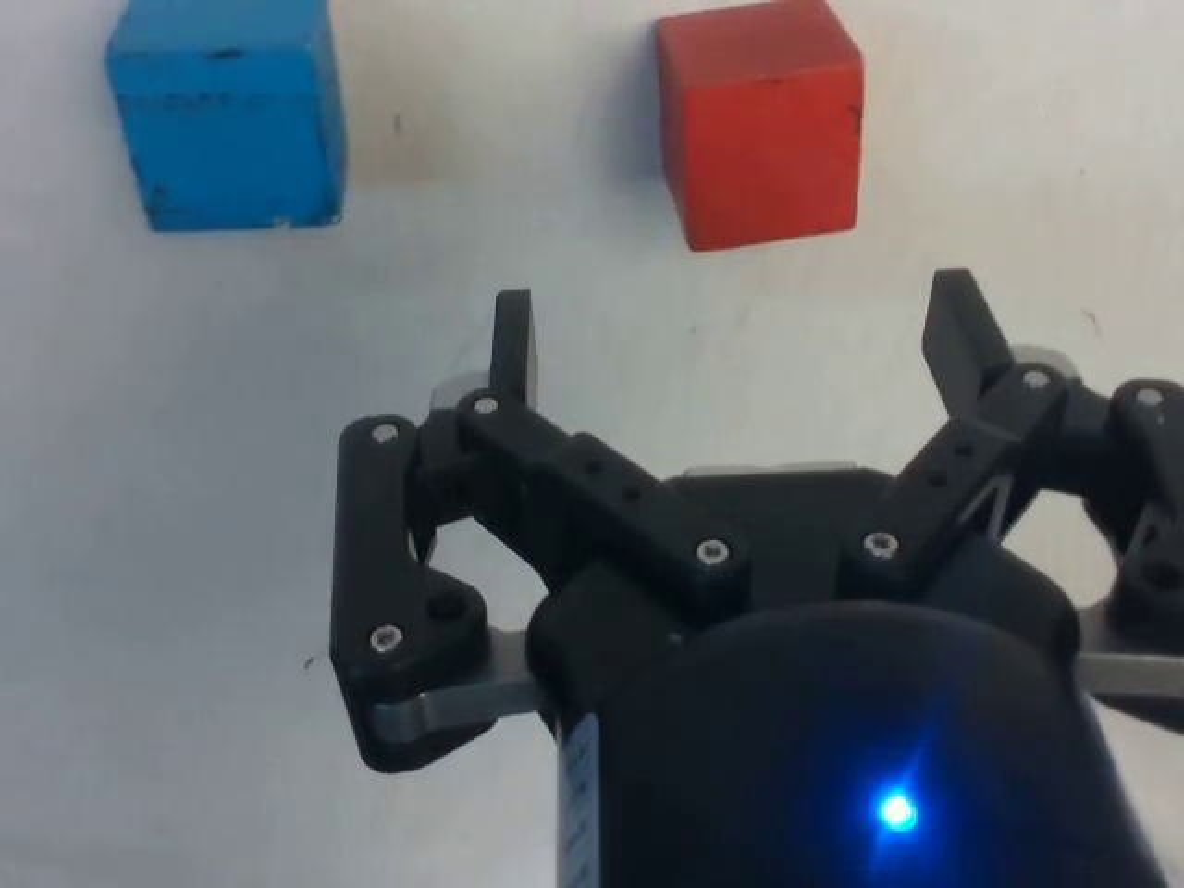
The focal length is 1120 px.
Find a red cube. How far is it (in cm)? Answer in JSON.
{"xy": [763, 82], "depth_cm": 28.8}
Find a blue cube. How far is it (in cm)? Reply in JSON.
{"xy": [228, 93], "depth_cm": 27.7}
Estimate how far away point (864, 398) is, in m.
0.428
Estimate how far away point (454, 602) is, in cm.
14.8
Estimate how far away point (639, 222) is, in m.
0.369
